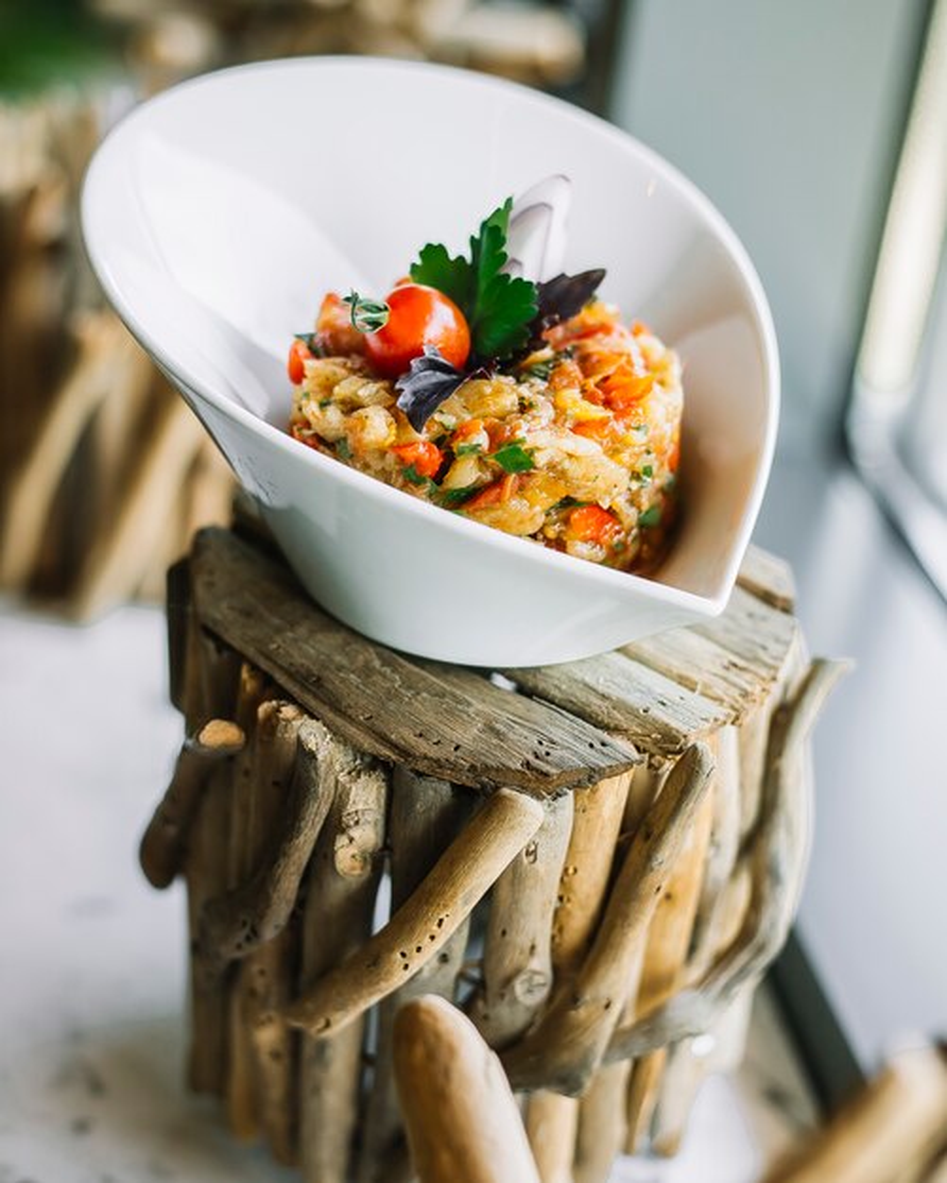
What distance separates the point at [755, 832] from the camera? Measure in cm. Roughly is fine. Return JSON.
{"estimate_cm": 57}

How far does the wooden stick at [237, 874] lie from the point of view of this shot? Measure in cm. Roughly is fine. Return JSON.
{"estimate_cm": 56}

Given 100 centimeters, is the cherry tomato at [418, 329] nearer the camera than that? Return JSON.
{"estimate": true}

